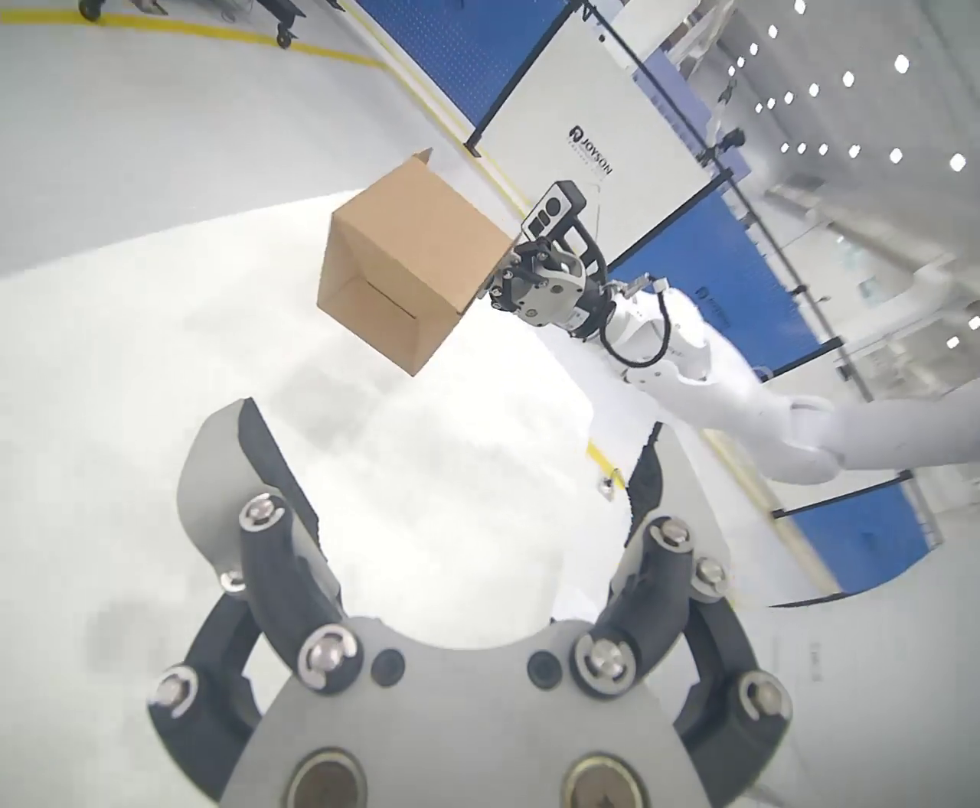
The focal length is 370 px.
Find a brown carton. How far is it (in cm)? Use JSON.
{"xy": [409, 256], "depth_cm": 18.5}
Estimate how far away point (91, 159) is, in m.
0.924
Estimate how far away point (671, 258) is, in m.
2.677
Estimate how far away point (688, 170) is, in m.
2.327
